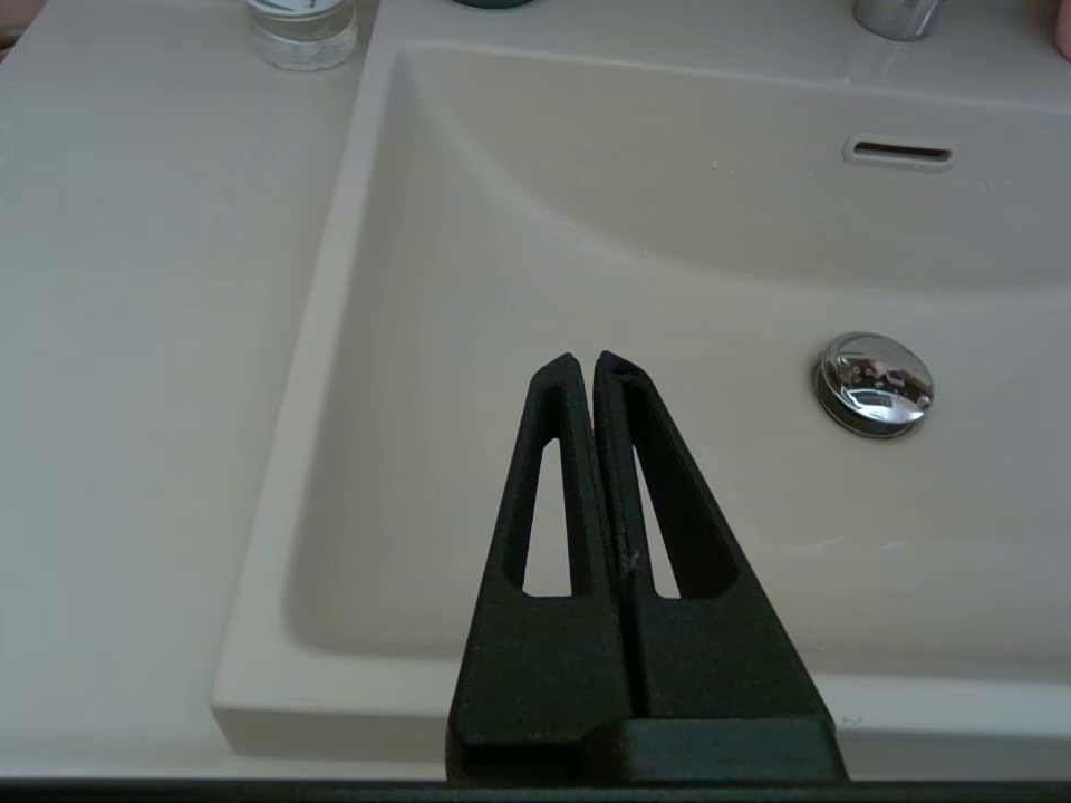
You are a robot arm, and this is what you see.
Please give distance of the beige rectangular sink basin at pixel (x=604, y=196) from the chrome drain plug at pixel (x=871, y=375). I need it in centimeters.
19.3 cm
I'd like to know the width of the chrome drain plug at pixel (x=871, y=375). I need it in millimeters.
67 mm
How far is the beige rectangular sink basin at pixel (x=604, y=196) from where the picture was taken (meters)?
0.437 m
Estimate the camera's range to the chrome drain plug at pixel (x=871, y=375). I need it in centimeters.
42.6 cm
